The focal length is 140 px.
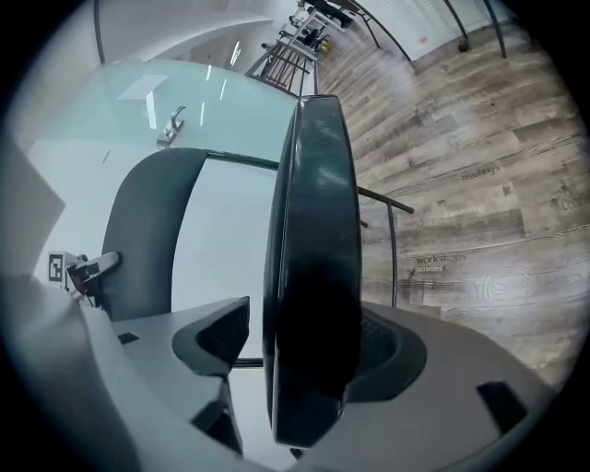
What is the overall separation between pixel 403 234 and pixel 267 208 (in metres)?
0.684

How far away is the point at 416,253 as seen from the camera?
1.517ft

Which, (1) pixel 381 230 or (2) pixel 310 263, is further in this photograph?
(1) pixel 381 230

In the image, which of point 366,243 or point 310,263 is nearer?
point 310,263

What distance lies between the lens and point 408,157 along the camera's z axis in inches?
20.33

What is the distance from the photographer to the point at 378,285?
58.3 cm

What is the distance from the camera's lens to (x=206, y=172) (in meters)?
0.603

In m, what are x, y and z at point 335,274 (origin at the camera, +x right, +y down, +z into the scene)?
(0.023, 0.024, 0.079)

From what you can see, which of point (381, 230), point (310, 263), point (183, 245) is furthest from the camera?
point (381, 230)

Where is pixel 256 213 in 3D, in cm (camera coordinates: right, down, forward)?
(-20.6, -10.4, 71.8)

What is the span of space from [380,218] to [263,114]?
94.6cm

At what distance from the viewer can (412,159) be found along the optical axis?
1.641ft

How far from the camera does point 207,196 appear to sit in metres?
0.596

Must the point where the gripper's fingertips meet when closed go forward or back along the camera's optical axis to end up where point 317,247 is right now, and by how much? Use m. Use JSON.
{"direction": "back", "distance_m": 0.025}

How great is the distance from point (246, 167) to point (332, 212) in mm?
785

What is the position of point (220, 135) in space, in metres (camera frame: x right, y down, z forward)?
(-0.385, -0.505, 0.578)

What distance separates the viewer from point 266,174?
2.555ft

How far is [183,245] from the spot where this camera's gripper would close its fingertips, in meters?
0.631

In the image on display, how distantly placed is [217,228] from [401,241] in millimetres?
841

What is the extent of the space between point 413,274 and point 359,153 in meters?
0.784

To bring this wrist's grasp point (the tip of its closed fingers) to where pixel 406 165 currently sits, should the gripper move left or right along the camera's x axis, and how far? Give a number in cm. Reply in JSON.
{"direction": "right", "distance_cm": 54.4}

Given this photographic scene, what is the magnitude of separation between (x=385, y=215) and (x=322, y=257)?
69.5 cm

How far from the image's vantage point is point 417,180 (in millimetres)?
484

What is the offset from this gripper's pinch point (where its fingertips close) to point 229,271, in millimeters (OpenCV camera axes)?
(-300, 125, 488)

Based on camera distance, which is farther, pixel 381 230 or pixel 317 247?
pixel 381 230

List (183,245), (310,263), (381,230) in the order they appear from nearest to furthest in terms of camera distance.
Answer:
(310,263)
(183,245)
(381,230)

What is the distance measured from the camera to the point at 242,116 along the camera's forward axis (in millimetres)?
651
